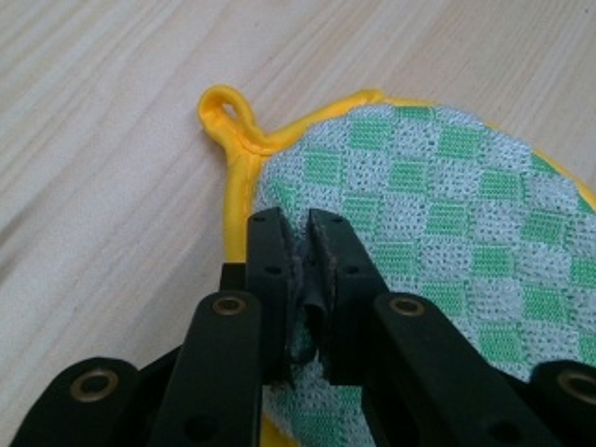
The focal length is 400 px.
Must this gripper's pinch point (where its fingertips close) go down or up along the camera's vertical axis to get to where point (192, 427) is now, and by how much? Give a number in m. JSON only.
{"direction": "down", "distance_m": 0.018}

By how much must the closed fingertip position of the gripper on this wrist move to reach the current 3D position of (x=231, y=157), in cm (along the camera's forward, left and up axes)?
(1.2, 2.0, 2.7)

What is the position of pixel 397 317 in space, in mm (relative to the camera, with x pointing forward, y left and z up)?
(70, -17, -16)

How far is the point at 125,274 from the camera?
120mm

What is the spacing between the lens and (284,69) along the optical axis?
0.147 meters

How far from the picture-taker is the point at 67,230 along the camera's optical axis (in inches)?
4.72

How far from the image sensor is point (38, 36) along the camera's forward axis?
0.443 ft

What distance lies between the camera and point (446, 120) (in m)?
0.104

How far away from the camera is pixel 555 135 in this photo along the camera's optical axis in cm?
15.8

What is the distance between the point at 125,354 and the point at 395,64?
138 mm

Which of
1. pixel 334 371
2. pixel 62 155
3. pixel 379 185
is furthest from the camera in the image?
pixel 62 155

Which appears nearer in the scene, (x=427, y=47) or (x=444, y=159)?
(x=444, y=159)

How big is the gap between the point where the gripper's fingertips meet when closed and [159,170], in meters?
0.054

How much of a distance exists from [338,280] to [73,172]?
0.320ft

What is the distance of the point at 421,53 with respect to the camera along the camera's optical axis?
0.522 ft

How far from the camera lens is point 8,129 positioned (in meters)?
0.125

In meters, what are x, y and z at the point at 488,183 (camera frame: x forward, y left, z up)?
(0.102, -0.046, 0.010)

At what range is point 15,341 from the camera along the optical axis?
0.109 meters

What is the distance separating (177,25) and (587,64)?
0.161 metres

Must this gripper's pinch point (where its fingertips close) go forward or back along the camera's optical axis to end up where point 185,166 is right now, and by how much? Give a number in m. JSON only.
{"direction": "forward", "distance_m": 0.019}

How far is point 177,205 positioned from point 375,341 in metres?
0.081

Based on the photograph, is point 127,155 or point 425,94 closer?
point 127,155

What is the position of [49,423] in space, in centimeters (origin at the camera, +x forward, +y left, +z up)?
(4.8, 3.1, -2.5)

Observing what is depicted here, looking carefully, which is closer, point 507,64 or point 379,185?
point 379,185

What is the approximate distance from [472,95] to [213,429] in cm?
15.1

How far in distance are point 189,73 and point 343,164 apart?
0.246 feet

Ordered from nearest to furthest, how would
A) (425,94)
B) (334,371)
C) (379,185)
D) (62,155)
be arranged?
(334,371) → (379,185) → (62,155) → (425,94)
